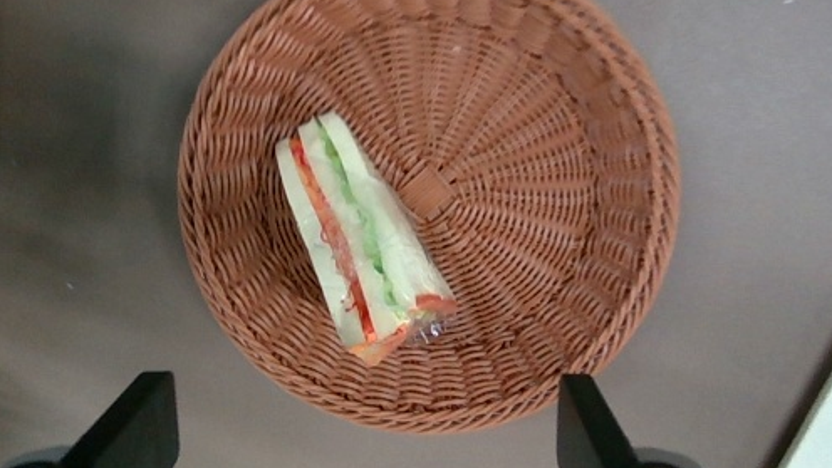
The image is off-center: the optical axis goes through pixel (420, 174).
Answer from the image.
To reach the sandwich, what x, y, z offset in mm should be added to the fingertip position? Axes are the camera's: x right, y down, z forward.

(-21, -17, 182)

